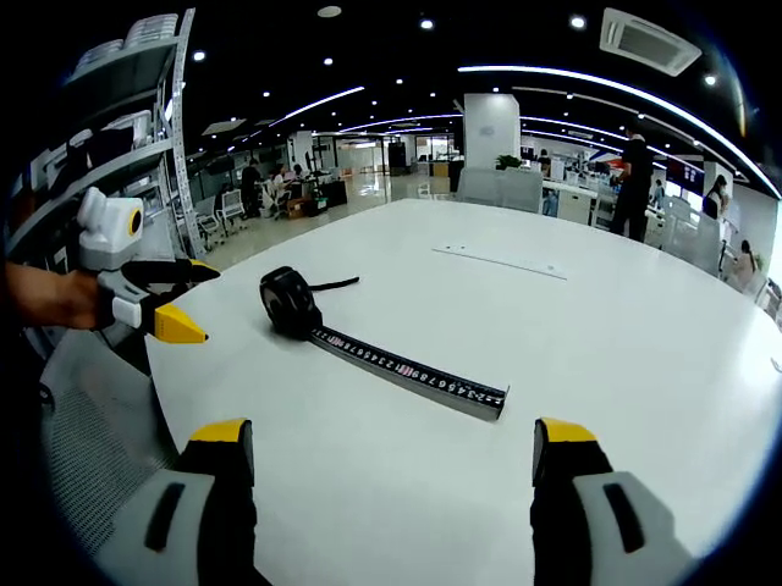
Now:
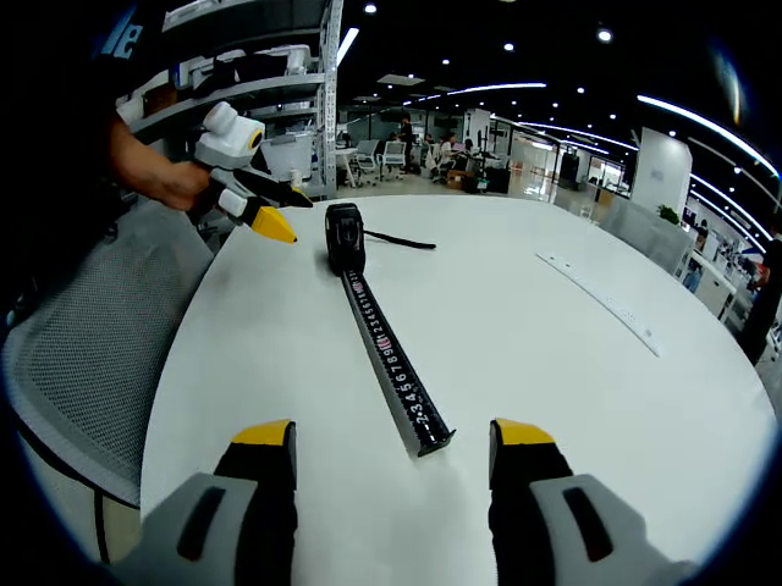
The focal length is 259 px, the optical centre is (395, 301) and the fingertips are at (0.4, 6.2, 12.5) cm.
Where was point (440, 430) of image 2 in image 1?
[497, 394]
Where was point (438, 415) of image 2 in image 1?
[488, 388]
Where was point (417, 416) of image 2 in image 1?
[477, 398]
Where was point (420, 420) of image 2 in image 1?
[481, 398]
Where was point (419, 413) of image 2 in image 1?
[476, 395]
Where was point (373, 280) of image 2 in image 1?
[340, 328]
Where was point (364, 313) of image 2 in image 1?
[365, 358]
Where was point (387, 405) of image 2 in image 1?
[447, 408]
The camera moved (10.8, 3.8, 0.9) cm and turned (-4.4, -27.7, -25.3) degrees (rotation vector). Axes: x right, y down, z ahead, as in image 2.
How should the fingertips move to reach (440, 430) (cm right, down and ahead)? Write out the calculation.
Match in image 1: (497, 394)
Lens distortion: small
Without the rotation = (497, 394) rotated by (4.4, 27.7, 25.3) degrees = (607, 476)
Shift in x = 607 - 440 = 167 px
Pixels from centre = 607 - 395 = 212 px
Depth = (focal length * move right - pixels from centre * move ahead) / shift = (259 * 10.8 - 212 * 0.9) / 167 = (2797.2 - 190.8) / 167 = 2606.4 / 167 = 15.6 cm
Right of the camera: about 3.0 cm
Down from the camera: about 8.6 cm
Offset = (right, down, depth) - fingertips = (3.0, 8.6, 15.6) - (0.4, 6.2, 12.5) = (2.6, 2.4, 3.1) cm
Is that point where the fingertips would close? no
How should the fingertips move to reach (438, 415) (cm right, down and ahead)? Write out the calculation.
Match in image 1: (488, 388)
Lens distortion: small
Without the rotation = (488, 388) rotated by (4.4, 27.7, 25.3) degrees = (598, 462)
Shift in x = 598 - 438 = 160 px
Pixels from centre = 598 - 395 = 203 px
Depth = (focal length * move right - pixels from centre * move ahead) / shift = (259 * 10.8 - 203 * 0.9) / 160 = (2797.2 - 182.7) / 160 = 2614.5 / 160 = 16.3 cm
Right of the camera: about 2.9 cm
Down from the camera: about 7.9 cm
Offset = (right, down, depth) - fingertips = (2.9, 7.9, 16.3) - (0.4, 6.2, 12.5) = (2.5, 1.7, 3.8) cm
Is that point where the fingertips would close? no
